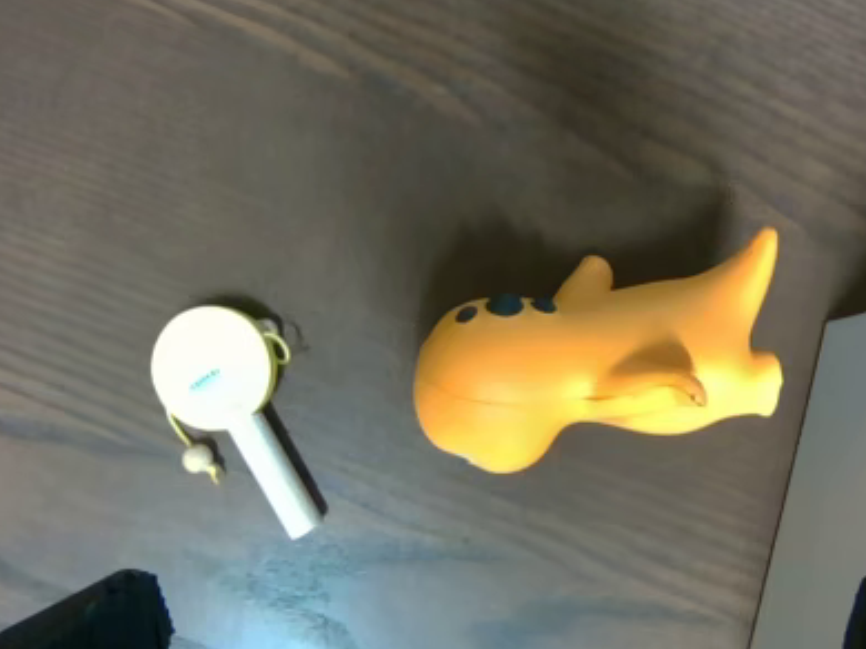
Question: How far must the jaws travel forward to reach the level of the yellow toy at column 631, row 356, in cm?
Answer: About 16.1 centimetres

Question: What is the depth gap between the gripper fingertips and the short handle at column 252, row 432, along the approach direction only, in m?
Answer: About 0.178 metres

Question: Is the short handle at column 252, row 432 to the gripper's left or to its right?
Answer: Left

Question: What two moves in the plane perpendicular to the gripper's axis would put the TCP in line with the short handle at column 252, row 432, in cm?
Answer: Left: 9.9 centimetres, then down: 8.4 centimetres

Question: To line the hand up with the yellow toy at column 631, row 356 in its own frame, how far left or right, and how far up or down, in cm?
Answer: Right: 4.9 centimetres, then down: 4.1 centimetres

